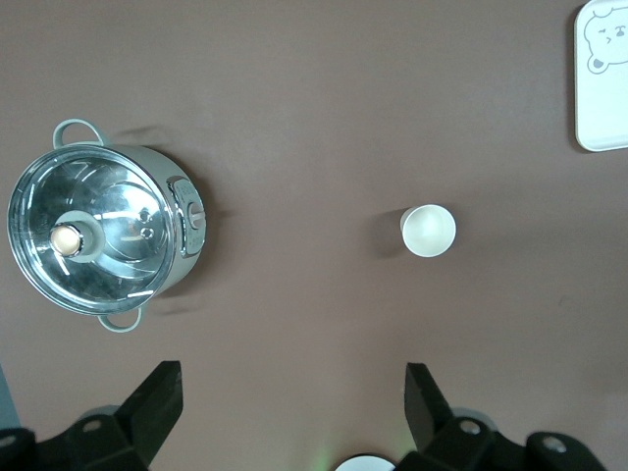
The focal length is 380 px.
> From this vantage point, how far off is the bear tray at (x=601, y=78)?
(a) 1.060 meters
(b) 0.579 meters
(c) 0.173 meters
(d) 0.316 meters
(b)
> Which is the closer of the two, the lidded pot at (x=99, y=240) or the surface at (x=475, y=23)?
(a) the surface at (x=475, y=23)
(b) the lidded pot at (x=99, y=240)
(b)
> Camera-wise, the surface at (x=459, y=50) or the surface at (x=512, y=439), which is closer?
(a) the surface at (x=512, y=439)
(b) the surface at (x=459, y=50)
(b)
> What is the depth value of the surface at (x=294, y=61)?
(a) 0.597 meters
(b) 0.911 meters
(c) 1.389 meters
(a)
> How far are the bear tray at (x=601, y=78) and the lidded pot at (x=99, y=240) from each other?
(a) 0.166 meters
(b) 0.357 meters
(c) 0.077 meters
(d) 0.768 meters
(d)
> Can you tell how far the surface at (x=322, y=199) is from the camera?
(a) 0.635 meters
(b) 0.194 meters
(c) 0.107 meters
(d) 0.351 meters
(a)
